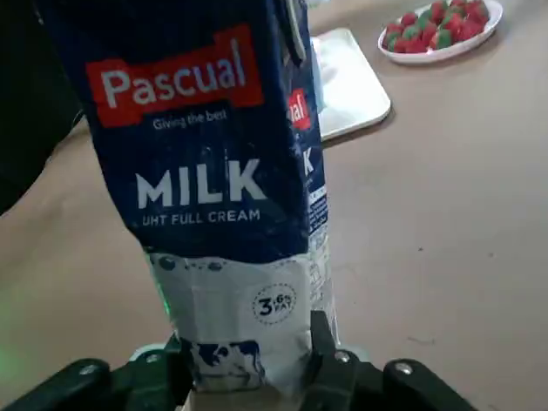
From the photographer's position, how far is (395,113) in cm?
46.5

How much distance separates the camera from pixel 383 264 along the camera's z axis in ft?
1.043

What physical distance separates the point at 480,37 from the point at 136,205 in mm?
570

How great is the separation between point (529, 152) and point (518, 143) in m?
0.018

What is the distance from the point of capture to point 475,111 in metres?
0.408

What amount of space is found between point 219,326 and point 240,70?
0.070 meters

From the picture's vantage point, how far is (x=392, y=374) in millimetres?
98

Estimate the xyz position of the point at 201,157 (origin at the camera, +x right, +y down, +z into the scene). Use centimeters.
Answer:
(-1.8, -1.2, 8.3)

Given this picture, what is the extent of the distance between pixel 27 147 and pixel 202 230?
98.1 cm

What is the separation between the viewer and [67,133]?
0.972 m

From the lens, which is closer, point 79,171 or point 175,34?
point 175,34

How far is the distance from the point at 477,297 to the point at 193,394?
0.802 ft

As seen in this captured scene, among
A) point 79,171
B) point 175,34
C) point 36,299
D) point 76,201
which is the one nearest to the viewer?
point 175,34

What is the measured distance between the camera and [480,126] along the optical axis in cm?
38.8

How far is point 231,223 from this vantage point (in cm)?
8.6

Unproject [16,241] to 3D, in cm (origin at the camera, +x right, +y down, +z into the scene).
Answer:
(-49.0, 6.9, 64.1)

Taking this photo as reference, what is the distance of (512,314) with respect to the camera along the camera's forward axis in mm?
248

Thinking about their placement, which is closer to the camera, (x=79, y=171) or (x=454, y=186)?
(x=454, y=186)

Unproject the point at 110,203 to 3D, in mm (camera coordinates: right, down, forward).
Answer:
(-292, -4, 600)

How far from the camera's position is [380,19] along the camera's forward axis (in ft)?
2.285

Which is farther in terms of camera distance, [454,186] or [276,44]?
[454,186]

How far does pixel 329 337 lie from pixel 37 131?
1.022 meters

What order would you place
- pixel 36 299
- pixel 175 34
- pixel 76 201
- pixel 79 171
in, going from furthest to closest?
pixel 79 171, pixel 76 201, pixel 36 299, pixel 175 34
